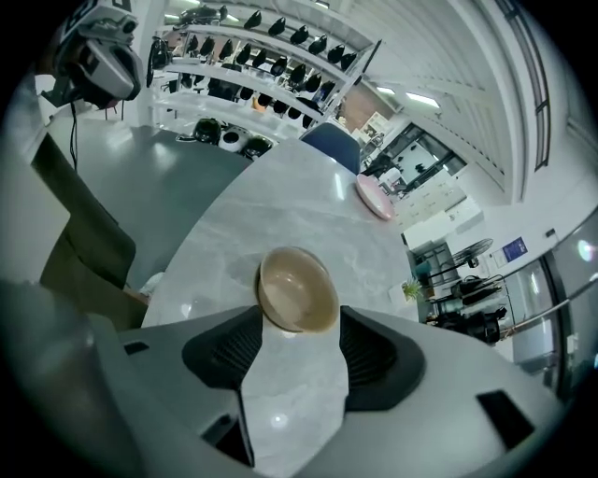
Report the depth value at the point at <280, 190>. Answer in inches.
13.2 in
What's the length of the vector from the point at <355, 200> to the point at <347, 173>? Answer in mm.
190 mm
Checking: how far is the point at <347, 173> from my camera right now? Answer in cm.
61.0 cm
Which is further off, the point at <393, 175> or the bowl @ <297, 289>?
the point at <393, 175>
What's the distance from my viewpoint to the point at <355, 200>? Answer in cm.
50.9 cm
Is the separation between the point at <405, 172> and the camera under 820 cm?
yes
